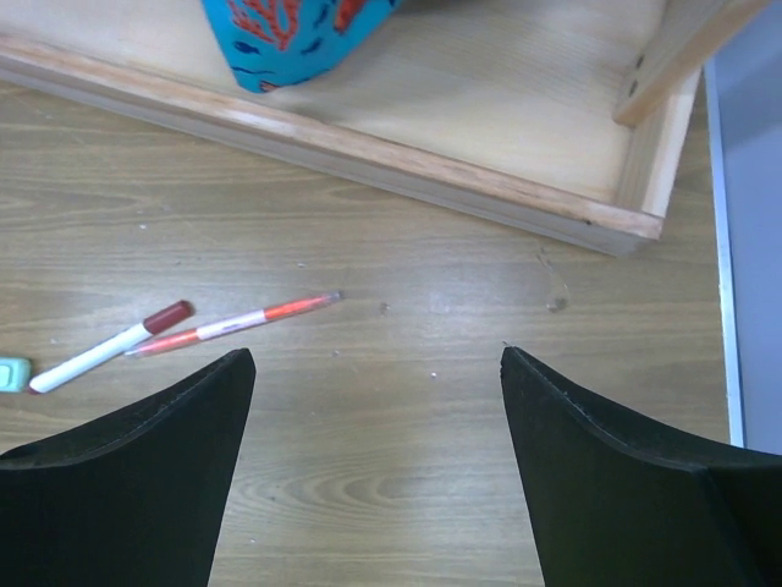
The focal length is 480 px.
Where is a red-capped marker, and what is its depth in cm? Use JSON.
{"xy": [169, 317], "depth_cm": 33.6}
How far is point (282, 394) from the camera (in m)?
0.34
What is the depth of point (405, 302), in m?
0.34
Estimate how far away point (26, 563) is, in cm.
6.1
